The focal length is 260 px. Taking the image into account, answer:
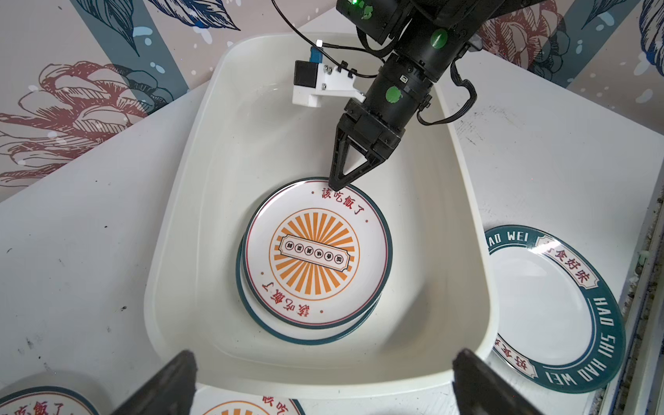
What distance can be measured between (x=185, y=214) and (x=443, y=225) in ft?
1.01

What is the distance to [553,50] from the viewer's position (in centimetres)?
57.2

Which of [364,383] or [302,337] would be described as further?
[302,337]

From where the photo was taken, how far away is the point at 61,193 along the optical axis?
37.5 cm

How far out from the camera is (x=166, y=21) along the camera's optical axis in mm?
419

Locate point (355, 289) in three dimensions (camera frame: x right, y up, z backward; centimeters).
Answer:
(2.6, -8.9, -31.0)

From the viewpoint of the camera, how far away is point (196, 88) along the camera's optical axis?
0.50 meters

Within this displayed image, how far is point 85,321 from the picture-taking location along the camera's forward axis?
0.30m

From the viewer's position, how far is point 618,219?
1.313 ft

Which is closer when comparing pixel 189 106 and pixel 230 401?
pixel 230 401

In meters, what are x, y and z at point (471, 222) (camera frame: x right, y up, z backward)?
(0.147, -0.015, -0.286)

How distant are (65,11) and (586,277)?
73.5cm

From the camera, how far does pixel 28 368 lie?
274 millimetres

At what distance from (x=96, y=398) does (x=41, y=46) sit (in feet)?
1.33

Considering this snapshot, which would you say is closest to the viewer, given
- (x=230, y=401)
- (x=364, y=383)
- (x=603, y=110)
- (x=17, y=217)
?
(x=364, y=383)

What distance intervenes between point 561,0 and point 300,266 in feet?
2.20

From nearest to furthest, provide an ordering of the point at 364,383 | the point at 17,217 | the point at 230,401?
the point at 364,383, the point at 230,401, the point at 17,217

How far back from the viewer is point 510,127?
48.2 cm

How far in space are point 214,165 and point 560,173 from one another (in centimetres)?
53.3

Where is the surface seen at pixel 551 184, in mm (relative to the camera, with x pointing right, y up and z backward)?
(340, 33, -426)

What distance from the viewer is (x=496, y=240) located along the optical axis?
0.36 metres

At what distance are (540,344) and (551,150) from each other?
0.31 m

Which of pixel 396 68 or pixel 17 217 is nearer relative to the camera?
pixel 396 68
